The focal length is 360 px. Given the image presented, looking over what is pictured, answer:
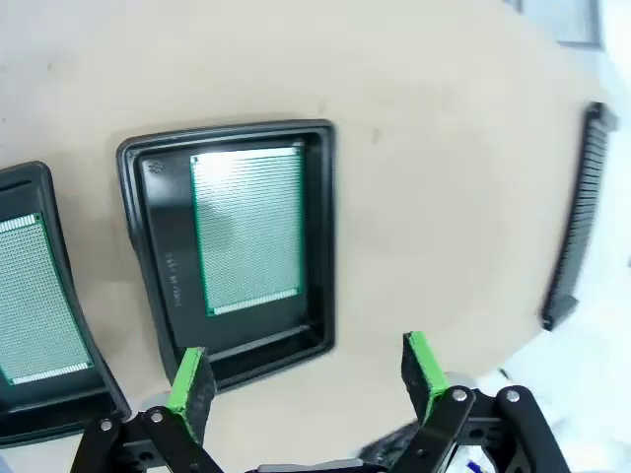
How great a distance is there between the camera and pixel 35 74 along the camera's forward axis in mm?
145

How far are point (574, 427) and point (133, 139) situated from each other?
1.061 meters

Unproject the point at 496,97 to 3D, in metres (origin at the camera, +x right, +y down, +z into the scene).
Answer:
(0.210, -0.166, 0.351)

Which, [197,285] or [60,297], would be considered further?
[197,285]

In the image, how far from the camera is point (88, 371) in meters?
0.213

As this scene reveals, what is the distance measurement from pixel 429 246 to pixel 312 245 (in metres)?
0.155

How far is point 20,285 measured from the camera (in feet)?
0.568

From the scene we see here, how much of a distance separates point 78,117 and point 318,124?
151 mm

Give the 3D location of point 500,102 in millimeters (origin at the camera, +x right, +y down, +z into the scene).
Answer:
(219, -162, 358)

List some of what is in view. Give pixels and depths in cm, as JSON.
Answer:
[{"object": "tray", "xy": [324, 247], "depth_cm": 25.7}]

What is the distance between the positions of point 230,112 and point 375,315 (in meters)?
0.239

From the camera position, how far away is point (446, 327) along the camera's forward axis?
0.438 m

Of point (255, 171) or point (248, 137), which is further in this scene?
point (255, 171)

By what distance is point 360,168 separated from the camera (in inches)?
11.24

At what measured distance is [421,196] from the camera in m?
0.333

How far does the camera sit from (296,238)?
0.275 metres

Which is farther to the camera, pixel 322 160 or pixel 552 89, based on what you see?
pixel 552 89

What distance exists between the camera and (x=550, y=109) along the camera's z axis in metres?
0.432
